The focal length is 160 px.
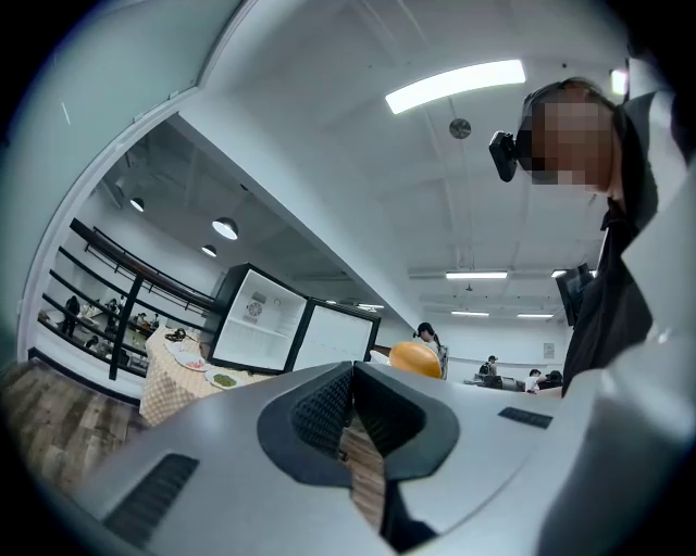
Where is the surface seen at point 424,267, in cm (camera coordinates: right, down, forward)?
(203.1, -29.8, 423.2)

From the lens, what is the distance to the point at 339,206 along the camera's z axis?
2.362 metres

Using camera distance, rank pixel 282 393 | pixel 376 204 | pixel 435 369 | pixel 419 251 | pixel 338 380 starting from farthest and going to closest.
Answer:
pixel 419 251 > pixel 376 204 > pixel 435 369 > pixel 338 380 > pixel 282 393

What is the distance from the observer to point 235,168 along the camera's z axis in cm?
122.5

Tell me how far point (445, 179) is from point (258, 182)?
2659 millimetres

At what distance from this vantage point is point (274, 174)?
1509 millimetres

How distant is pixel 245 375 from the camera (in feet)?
1.991

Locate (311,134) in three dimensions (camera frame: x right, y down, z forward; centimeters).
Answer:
(-54.1, -203.9, 183.0)

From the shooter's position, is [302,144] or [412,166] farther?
[412,166]

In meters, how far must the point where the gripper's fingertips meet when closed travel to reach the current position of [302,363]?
0.833

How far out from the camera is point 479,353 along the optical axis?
4470 millimetres

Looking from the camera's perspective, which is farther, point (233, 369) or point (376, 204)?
point (376, 204)

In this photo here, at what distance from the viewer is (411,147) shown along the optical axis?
1951mm

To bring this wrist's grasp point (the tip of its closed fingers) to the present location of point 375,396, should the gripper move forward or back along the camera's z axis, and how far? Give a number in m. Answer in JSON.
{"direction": "back", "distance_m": 0.030}

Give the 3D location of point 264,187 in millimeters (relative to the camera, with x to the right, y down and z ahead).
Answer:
(-866, -931, 1431)

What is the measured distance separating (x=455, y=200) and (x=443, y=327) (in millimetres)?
4768

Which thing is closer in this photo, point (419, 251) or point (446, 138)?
point (446, 138)

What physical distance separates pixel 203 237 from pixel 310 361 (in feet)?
18.005

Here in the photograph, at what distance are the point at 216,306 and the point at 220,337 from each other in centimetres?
21.2

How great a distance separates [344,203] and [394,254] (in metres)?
1.832

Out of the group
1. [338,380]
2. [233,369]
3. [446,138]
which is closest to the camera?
[338,380]

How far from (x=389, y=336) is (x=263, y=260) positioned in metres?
4.925

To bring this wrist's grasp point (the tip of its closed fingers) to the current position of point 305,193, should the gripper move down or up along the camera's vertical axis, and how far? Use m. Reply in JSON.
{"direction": "up", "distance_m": 1.103}

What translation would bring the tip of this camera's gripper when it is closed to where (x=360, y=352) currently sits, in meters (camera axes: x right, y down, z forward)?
(0.048, 0.344, 0.725)

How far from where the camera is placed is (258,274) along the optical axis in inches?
28.24

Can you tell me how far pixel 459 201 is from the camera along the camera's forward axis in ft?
7.827

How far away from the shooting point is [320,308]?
916 millimetres
